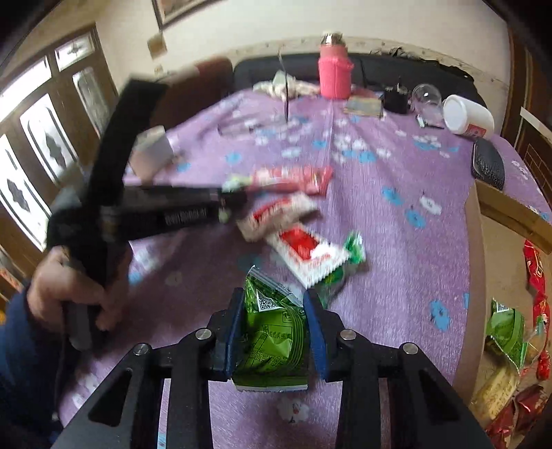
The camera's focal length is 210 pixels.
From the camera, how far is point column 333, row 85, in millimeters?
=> 394 millimeters.
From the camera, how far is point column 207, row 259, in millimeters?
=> 188 millimeters.
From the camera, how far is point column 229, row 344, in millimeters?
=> 75 millimeters.
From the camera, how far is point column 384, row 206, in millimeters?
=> 187 millimeters.
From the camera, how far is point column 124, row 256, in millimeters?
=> 136 millimeters.
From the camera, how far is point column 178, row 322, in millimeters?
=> 152 millimeters.
